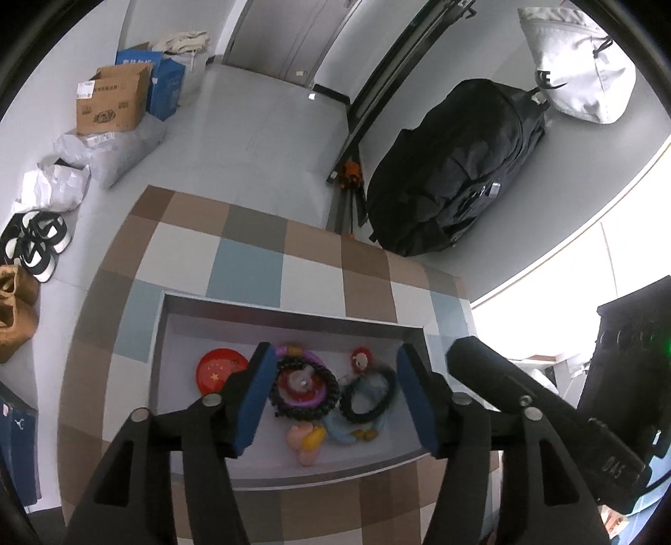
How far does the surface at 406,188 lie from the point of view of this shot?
18.5 inches.
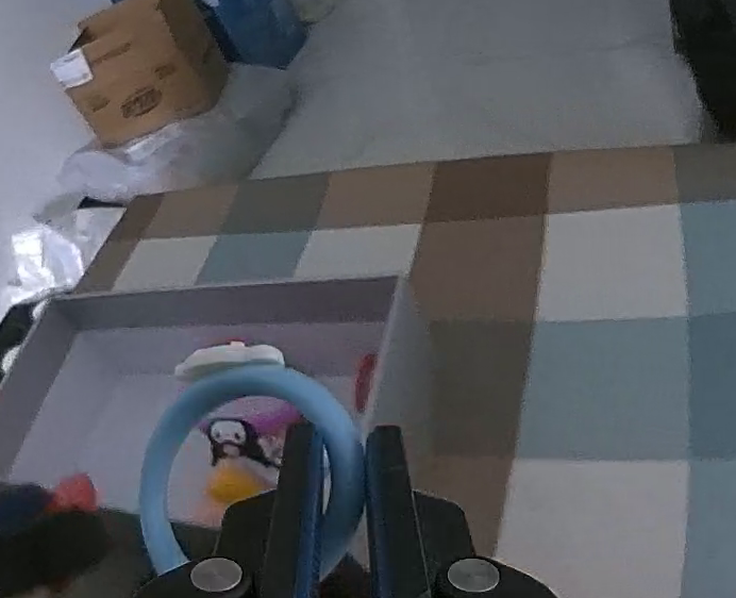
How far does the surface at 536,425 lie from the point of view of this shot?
9.2 inches.
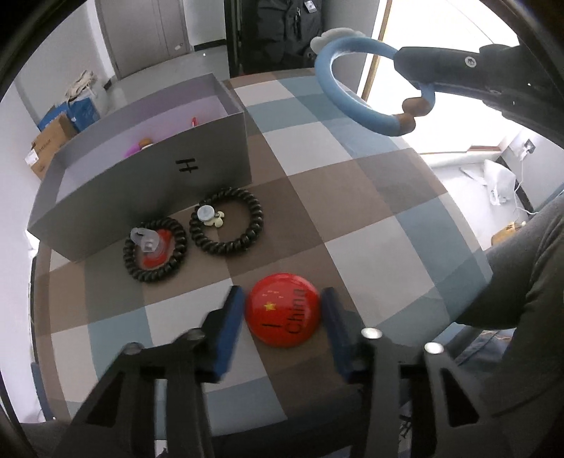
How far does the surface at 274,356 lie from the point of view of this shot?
4.3 inches.
